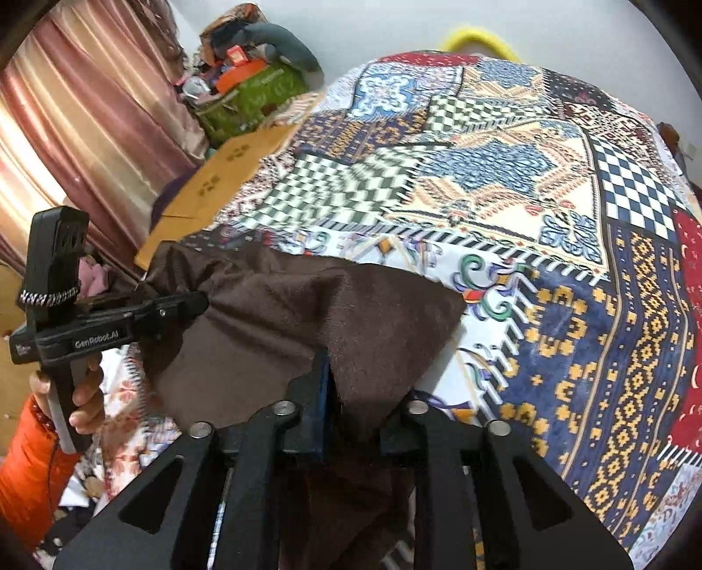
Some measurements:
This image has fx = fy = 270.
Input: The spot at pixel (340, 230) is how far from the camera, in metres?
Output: 0.226 m.
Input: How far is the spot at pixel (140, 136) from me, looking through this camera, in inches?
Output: 41.0 in.
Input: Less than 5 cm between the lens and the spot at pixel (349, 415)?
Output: No.
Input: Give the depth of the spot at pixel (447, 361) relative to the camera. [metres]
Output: 0.133 m.
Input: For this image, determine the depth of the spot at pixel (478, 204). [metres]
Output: 0.174 m.
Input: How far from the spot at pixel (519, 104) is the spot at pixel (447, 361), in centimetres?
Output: 43.9 cm.
